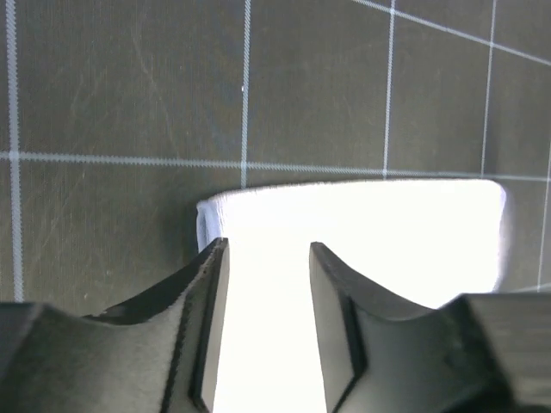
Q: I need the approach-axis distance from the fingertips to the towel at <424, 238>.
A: 59 millimeters
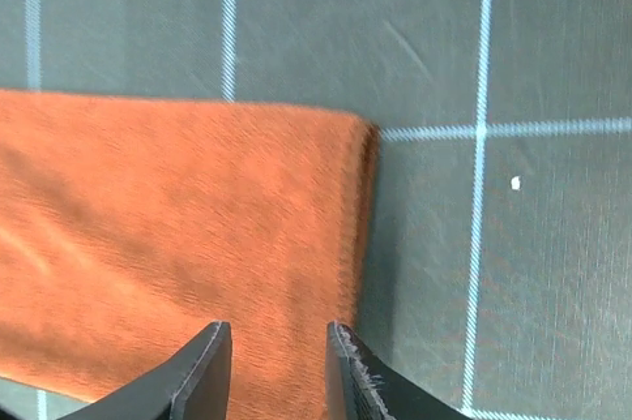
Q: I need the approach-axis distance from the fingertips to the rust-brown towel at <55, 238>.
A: 88 millimeters
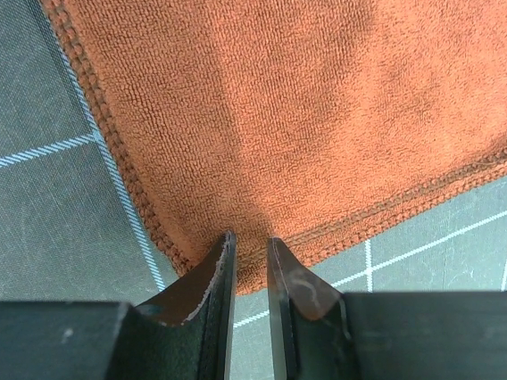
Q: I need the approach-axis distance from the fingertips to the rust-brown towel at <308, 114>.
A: 36 millimeters
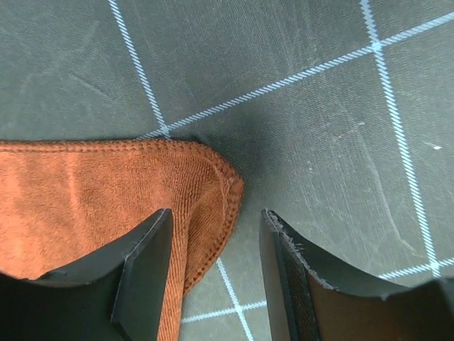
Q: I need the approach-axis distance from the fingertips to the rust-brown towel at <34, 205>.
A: 31 millimeters
